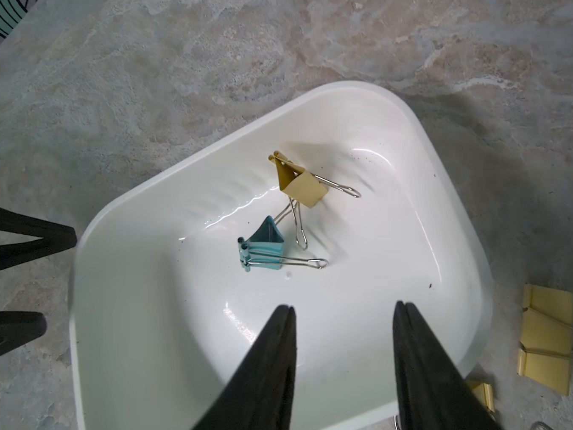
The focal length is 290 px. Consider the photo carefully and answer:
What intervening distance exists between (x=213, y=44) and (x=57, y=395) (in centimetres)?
33.0

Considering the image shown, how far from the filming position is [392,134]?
169 millimetres

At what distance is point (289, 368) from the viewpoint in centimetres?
8.3

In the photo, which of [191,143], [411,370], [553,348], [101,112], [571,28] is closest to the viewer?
[411,370]

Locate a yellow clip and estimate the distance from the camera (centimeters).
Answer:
[300, 185], 19.7 centimeters

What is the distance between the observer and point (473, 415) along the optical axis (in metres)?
0.049

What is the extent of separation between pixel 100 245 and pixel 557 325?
30.0 centimetres

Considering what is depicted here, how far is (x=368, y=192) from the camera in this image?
20.7 centimetres

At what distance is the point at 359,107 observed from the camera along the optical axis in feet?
0.558

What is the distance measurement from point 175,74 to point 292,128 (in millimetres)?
199

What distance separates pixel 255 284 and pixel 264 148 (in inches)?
3.88

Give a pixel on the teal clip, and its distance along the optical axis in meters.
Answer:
[264,245], 0.195 meters

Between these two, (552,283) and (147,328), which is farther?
(147,328)

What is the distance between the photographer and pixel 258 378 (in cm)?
6.6

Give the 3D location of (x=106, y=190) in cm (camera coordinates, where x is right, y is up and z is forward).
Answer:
(-17.4, 2.4, 32.3)

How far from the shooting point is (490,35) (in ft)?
0.627

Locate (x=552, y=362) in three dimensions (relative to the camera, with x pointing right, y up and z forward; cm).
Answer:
(15.2, -8.0, 14.2)

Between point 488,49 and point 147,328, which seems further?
point 147,328

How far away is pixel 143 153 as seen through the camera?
0.315 metres
